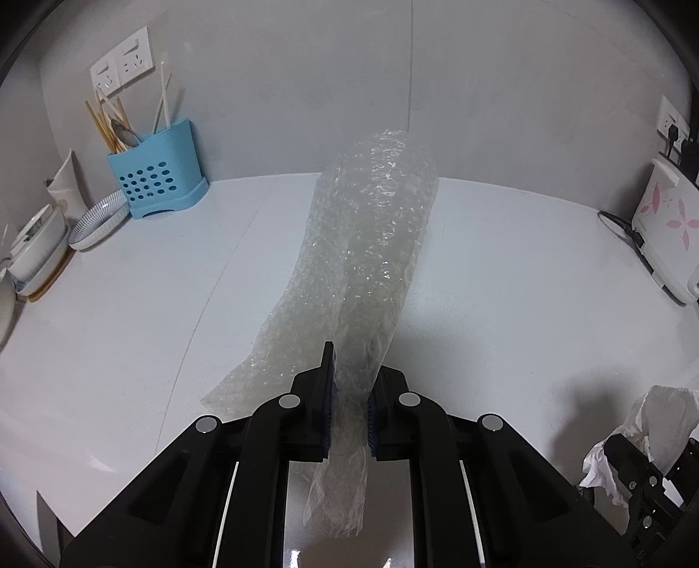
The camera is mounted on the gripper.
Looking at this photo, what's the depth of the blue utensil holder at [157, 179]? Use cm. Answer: 30.7
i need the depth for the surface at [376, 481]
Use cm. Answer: 13.2
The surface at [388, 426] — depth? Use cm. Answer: 6.8
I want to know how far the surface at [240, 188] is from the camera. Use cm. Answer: 37.1
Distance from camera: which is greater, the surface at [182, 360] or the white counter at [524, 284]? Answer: white counter at [524, 284]
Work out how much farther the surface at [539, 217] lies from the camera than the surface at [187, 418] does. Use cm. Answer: 15.0
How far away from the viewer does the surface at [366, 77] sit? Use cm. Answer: 26.5
